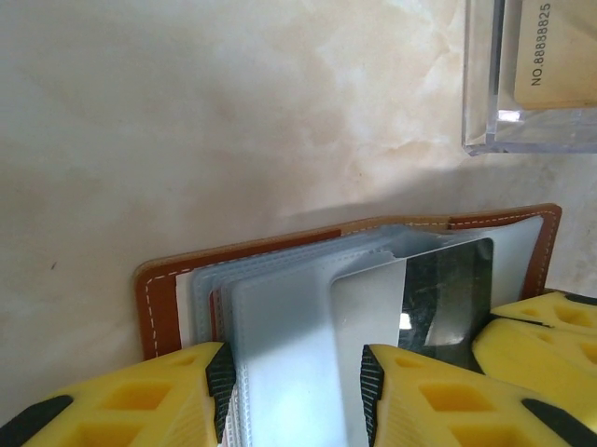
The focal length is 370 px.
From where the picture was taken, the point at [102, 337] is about 3 inches away.
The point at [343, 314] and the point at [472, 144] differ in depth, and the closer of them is the point at [343, 314].
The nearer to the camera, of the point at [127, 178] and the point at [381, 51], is the point at [127, 178].
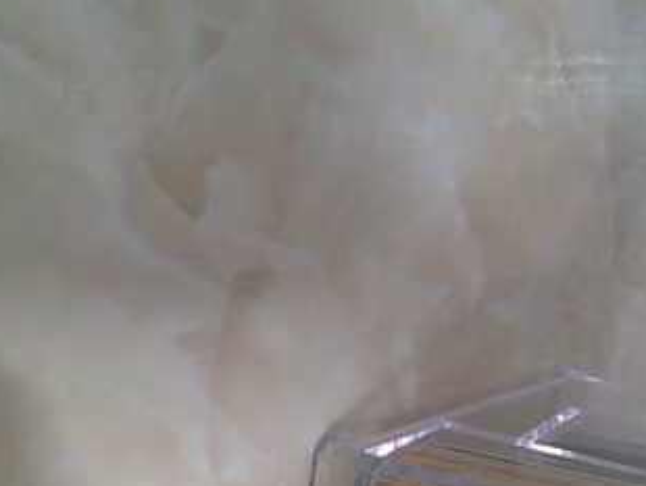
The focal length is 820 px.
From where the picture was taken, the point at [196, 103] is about 4 inches away.
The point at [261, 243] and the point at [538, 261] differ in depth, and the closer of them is the point at [261, 243].
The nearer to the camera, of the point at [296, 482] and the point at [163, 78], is the point at [163, 78].
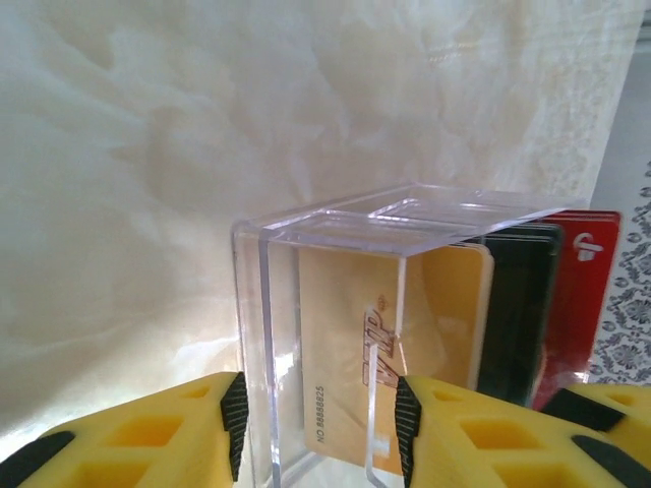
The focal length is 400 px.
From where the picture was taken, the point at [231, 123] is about 4 inches away.
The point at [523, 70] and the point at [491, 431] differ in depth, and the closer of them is the point at [491, 431].
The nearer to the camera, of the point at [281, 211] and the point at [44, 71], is the point at [44, 71].
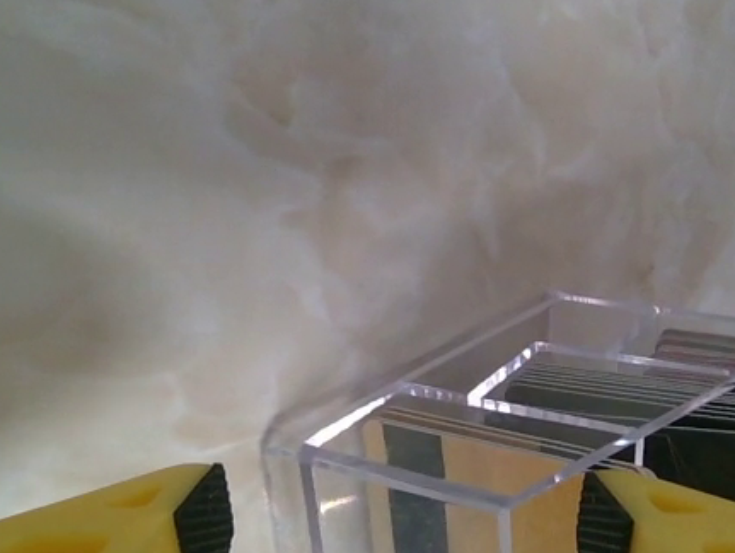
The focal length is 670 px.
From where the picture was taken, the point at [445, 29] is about 6 inches away.
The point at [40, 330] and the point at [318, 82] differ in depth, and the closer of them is the point at [40, 330].
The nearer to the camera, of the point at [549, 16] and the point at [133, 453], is the point at [133, 453].
